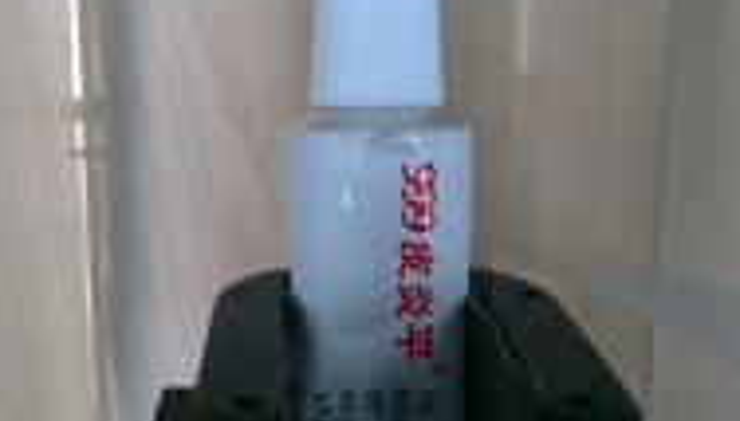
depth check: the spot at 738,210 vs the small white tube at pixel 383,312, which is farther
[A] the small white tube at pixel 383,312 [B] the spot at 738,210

[B]

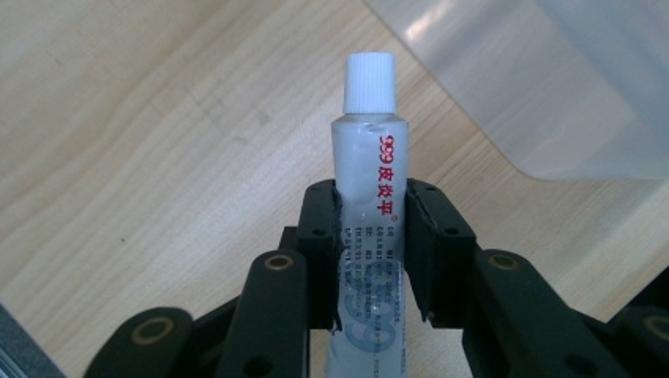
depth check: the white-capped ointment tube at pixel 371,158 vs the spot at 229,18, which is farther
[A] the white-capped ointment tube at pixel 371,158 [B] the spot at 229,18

[B]

